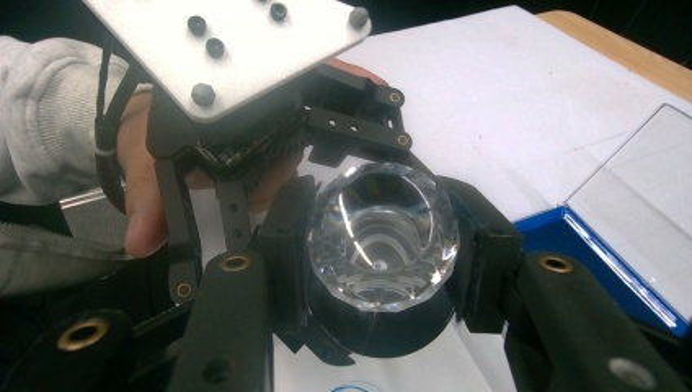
I'd like to know which is nearer the camera: the spot at (x=452, y=23) or the spot at (x=465, y=159).
=> the spot at (x=465, y=159)
I'd like to know which is nearer the camera: the spot at (x=276, y=71) or the spot at (x=576, y=151).
=> the spot at (x=276, y=71)
I'd like to know which is nearer the camera: the spot at (x=185, y=82) or the spot at (x=319, y=90).
=> the spot at (x=185, y=82)
Work out how far the spot at (x=230, y=281) is from the camera's viewpoint. Use centimetres. No need to be exact.
=> around 6 cm
